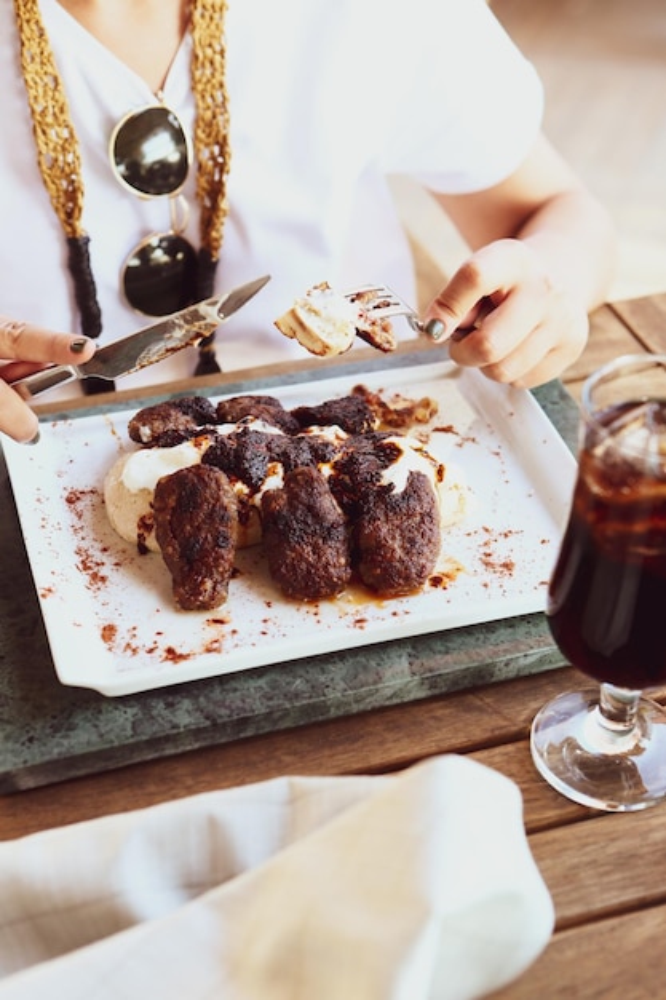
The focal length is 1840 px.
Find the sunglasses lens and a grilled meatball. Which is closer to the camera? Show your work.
Sunglasses lens: pixel (150, 152), depth ≈ 116.6 cm
Grilled meatball: pixel (197, 534), depth ≈ 96.2 cm
Compare the depths: 96.2 < 116.6
Closer to the camera: grilled meatball
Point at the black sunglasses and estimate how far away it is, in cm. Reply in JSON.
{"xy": [157, 178], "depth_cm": 117.4}
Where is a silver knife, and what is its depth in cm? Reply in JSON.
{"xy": [146, 342], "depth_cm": 103.0}
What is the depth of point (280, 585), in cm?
96.5
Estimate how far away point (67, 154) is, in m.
1.15
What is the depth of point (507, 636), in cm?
95.4
